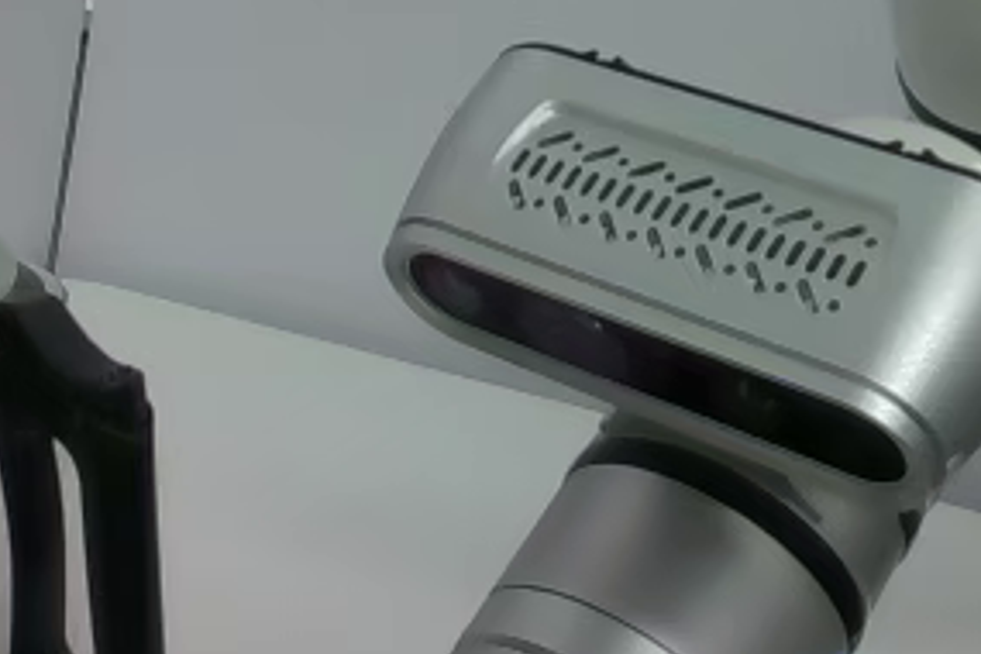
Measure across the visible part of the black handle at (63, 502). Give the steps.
Actual span ≈ 4.0 cm
Edge pixels: (7, 509), (154, 493)
Span in the image = √((154 − 7)² + (509 − 493)²) = 148 px
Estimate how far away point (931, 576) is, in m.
0.79
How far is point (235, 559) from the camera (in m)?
0.69
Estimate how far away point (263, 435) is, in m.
0.81
